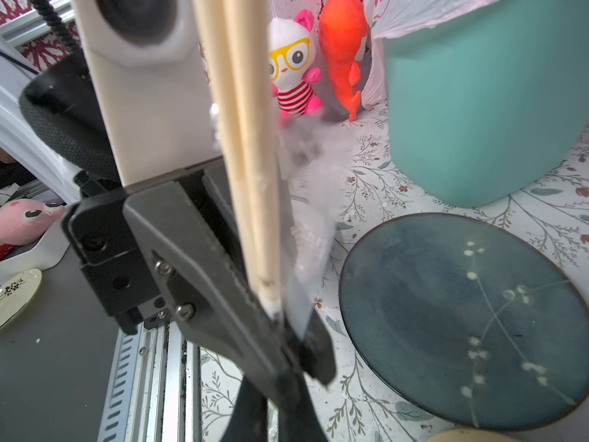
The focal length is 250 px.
[request] Estimate depth: the spot at 532,345.
[reply] roughly 0.246 meters
[request] Estimate depth: the spot at 524,119.
[reply] roughly 0.272 meters
[request] Estimate depth: the spot at 551,41.
[reply] roughly 0.218 meters
